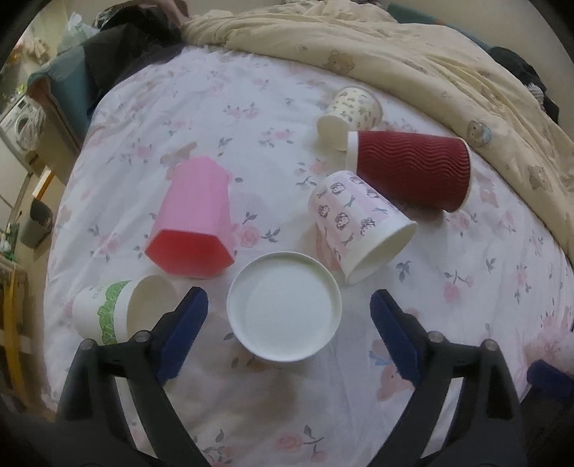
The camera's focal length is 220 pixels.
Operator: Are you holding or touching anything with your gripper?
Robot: Your dark fingers are open on either side of a cup with a round white base, and I can't see them clearly gripping it.
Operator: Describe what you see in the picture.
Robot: Several cups, including a pink one, a dark red one and some patterned ones, lie or stand upside down on a pale floral sheet, with a cream cloth bunched behind them and dark gripper fingers in the foreground.
Operator: Give me the depth of the green-printed paper cup at (x=118, y=311). Use metres. A rough figure will do. Tell me briefly.
Robot: 0.10 m from the camera.
Operator: how about the pink-patterned paper cup at (x=359, y=230), is it farther than 0.09 m from the camera
Robot: yes
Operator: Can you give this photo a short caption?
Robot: Disposable cups in several colours are scattered on a floral bed sheet in front of a dark gripper.
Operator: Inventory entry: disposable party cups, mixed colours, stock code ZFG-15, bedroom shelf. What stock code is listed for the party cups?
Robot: ZFG-15
